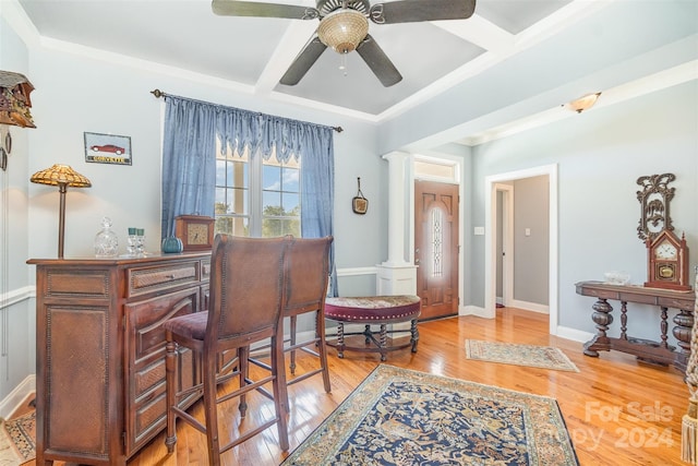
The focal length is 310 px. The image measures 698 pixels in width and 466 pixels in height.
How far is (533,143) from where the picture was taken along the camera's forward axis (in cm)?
411

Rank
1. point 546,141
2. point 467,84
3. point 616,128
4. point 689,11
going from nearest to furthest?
point 689,11
point 467,84
point 616,128
point 546,141

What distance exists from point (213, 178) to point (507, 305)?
16.9ft

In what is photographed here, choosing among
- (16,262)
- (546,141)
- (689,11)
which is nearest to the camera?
(689,11)

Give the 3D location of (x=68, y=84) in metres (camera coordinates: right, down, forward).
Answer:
(-2.24, -1.18, 2.49)

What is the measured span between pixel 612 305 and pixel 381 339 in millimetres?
2517

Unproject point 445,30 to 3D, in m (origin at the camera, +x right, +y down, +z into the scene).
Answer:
(0.64, -1.35, 2.07)

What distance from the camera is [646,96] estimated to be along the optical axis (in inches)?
122

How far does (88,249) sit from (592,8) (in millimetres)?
3985

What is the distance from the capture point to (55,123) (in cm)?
245

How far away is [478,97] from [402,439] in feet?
8.70

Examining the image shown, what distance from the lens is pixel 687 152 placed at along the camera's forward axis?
286 centimetres

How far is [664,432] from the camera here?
6.21ft

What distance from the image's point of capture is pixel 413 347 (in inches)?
128

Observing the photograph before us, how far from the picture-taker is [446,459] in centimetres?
163

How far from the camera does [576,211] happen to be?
144 inches

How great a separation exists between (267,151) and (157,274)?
1899 mm

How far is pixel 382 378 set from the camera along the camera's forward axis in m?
2.63

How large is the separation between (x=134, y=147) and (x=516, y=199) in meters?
5.54

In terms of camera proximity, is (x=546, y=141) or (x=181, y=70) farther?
(x=546, y=141)

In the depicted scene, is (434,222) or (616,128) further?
(434,222)

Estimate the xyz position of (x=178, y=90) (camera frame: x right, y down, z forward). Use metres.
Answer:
(-1.58, -1.32, 2.89)

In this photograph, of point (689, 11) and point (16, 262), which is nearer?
point (689, 11)
